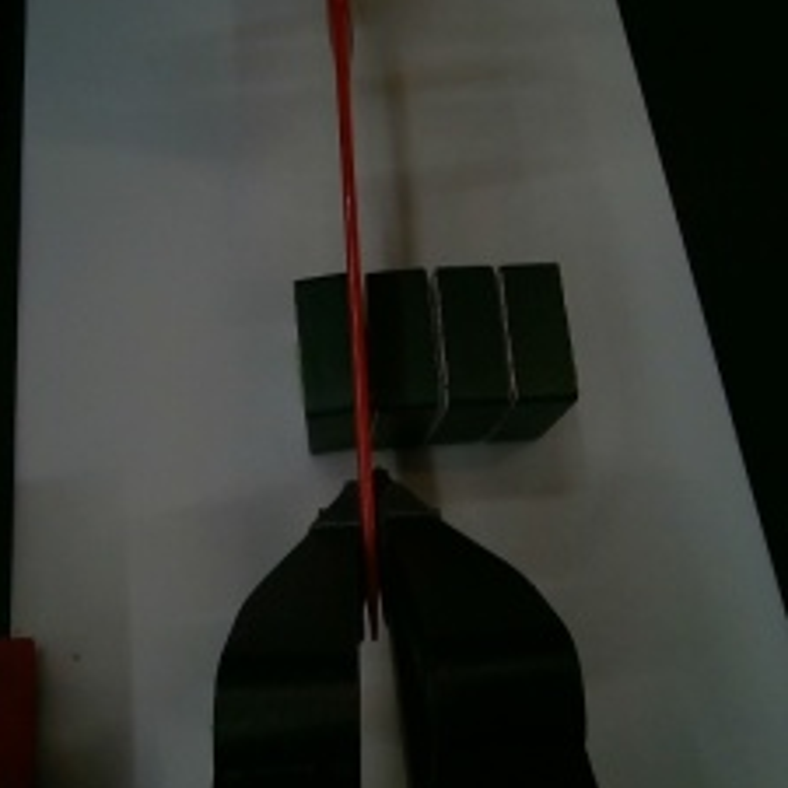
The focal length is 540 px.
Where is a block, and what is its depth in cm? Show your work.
Location: (467, 302)
Edge pixels: (444, 355), (507, 356)
Size in pixels = sqrt((507 - 444)^2 + (356 - 355)^2) = 63 px
True size ≈ 1.8 cm
Depth = focal length * true size / size in pixels = 540 * 1.8 / 63 = 15.4 cm
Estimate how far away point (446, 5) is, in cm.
22.2
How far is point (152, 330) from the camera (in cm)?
19.2
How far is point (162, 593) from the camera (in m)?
0.174
